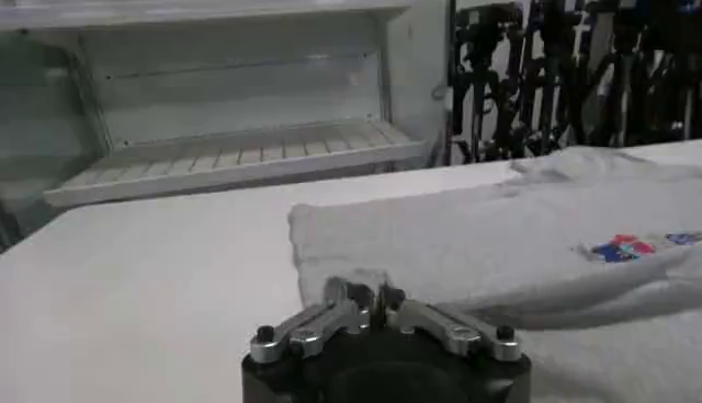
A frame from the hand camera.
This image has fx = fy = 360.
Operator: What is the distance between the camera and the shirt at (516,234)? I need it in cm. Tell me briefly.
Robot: Close to 37.7 cm.
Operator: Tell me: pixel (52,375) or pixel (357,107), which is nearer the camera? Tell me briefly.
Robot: Pixel (52,375), I think.
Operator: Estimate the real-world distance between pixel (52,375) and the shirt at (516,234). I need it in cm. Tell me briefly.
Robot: Just about 40.8 cm.
